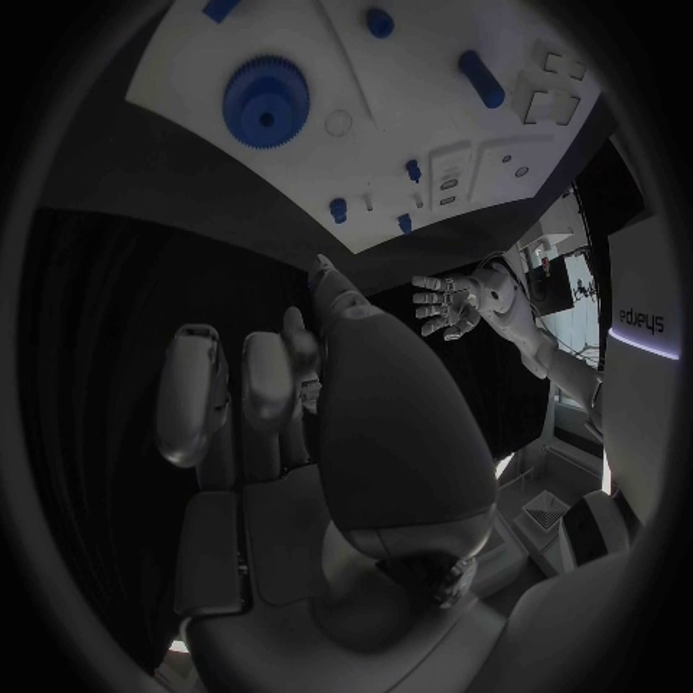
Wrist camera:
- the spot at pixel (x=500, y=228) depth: 35.5 centimetres.
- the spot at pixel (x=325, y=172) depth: 17.5 centimetres.
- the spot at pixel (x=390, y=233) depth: 33.3 centimetres.
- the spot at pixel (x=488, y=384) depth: 104.7 centimetres.
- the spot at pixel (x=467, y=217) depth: 30.6 centimetres.
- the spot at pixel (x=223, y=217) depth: 19.1 centimetres.
